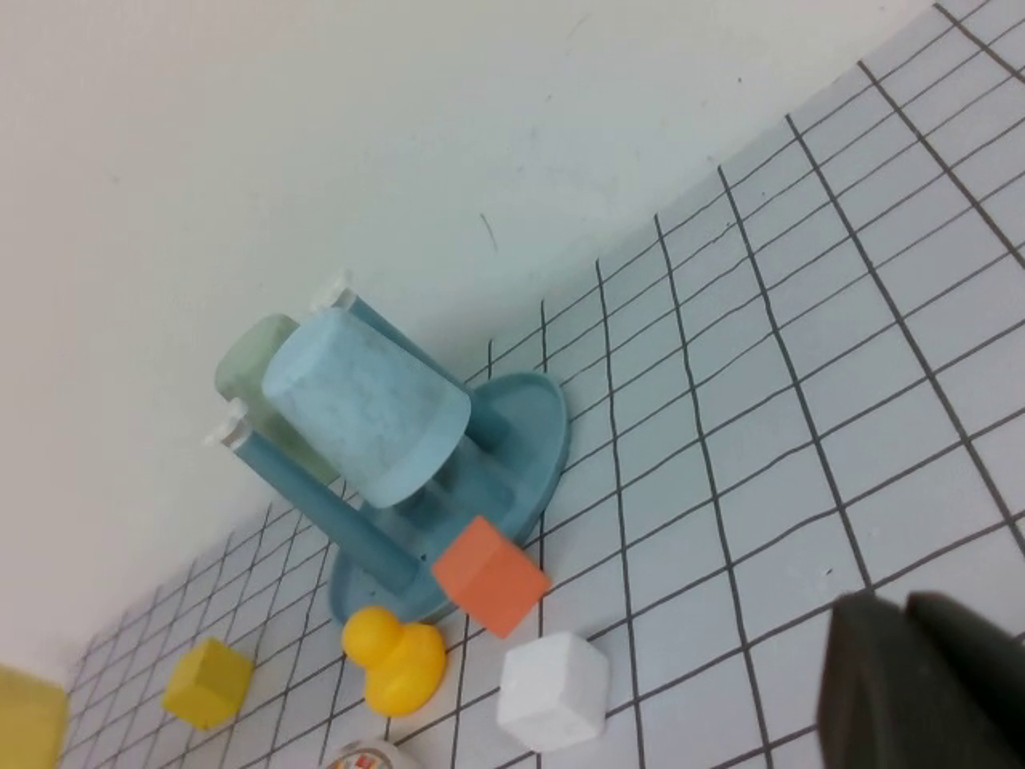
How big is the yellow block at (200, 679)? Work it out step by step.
Physical size ≈ 4.6 cm
Opposite edges: (176, 665), (241, 703)
Size in the image = √((241 - 176)² + (703 - 665)²) = 75 px
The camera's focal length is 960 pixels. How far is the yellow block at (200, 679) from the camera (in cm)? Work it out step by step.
Depth = focal length × physical size / size in the image = 960 × 4.6 / 75 = 58.9 cm
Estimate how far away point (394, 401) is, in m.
0.43
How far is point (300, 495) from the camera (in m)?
0.47
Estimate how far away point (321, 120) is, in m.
0.55
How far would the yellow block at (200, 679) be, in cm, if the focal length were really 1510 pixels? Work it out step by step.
Depth = focal length × physical size / size in the image = 1510 × 4.6 / 75 = 92.6 cm
